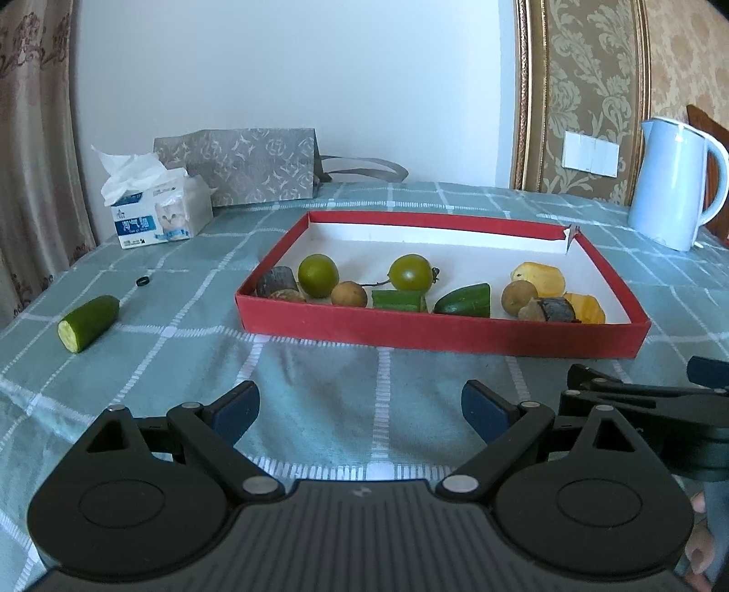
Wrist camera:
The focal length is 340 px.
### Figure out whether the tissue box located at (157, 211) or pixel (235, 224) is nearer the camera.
Comparing pixel (235, 224) and the tissue box located at (157, 211), the smaller distance from the camera belongs to the tissue box located at (157, 211).

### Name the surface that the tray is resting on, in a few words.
a cloth-covered table

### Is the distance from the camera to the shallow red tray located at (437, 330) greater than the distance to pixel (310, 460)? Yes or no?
Yes

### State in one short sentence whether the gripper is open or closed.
The gripper is open.

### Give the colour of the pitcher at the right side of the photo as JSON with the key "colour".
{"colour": "light blue"}

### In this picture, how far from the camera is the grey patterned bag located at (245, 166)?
In this image, the depth of the grey patterned bag located at (245, 166) is roughly 0.503 m.

